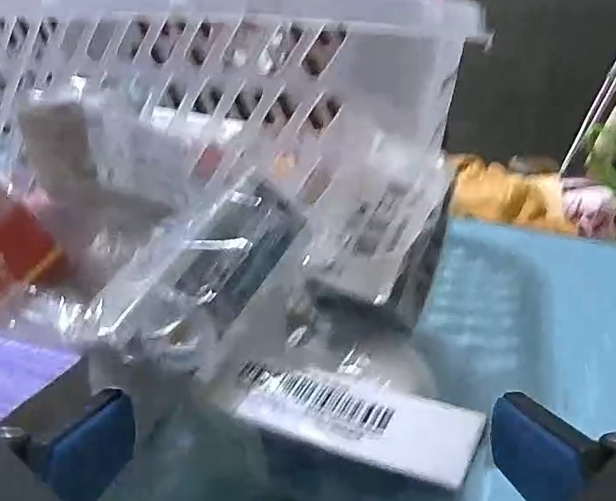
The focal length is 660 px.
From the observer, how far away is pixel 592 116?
186.8cm

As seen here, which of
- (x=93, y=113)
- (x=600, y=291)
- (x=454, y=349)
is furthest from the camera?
(x=600, y=291)

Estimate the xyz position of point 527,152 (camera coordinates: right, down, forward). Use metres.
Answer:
(0.936, -0.416, 2.678)

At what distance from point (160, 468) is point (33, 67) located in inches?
7.79

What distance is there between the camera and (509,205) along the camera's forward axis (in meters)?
1.111

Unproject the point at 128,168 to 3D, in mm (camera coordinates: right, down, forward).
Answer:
(-58, -26, 205)

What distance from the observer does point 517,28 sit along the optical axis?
2548 mm

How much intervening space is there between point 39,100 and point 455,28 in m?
0.151

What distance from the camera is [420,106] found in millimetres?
250

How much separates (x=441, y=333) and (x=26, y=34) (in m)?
0.227

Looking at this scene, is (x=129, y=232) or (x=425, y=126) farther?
(x=425, y=126)

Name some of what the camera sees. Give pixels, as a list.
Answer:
- barcode (368, 423)

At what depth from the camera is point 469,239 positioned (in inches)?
14.51

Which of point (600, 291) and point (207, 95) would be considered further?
point (600, 291)

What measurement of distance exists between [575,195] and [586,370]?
3.218 feet

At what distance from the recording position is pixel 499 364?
0.795 feet

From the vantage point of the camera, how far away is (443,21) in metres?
0.226

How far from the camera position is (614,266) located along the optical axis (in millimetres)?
341
